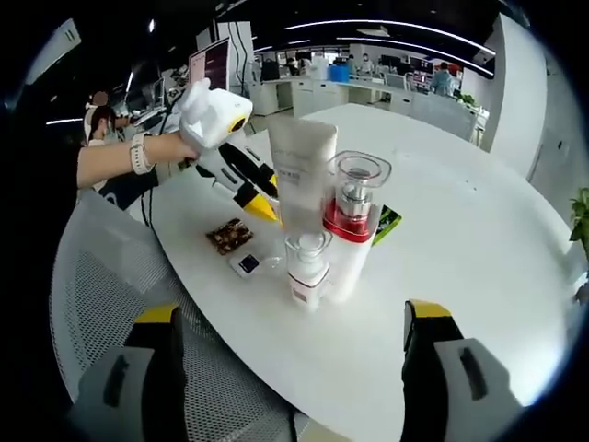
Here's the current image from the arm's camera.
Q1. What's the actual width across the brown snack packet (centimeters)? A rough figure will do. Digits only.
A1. 6

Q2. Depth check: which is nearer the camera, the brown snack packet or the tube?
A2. tube

